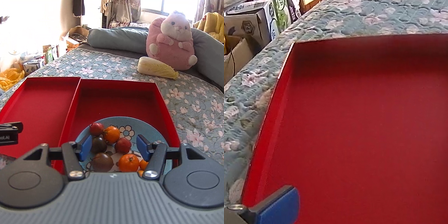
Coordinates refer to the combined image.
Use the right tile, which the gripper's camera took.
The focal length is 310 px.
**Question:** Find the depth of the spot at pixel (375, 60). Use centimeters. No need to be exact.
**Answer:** 41 centimeters

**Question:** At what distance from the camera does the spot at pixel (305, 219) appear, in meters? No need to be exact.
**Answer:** 0.26 meters

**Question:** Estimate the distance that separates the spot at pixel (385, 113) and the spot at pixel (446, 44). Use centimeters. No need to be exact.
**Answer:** 14 centimeters

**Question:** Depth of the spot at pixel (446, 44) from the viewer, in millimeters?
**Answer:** 390 millimeters

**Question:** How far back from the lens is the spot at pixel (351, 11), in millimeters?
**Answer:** 558 millimeters

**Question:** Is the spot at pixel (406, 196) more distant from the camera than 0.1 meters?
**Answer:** yep

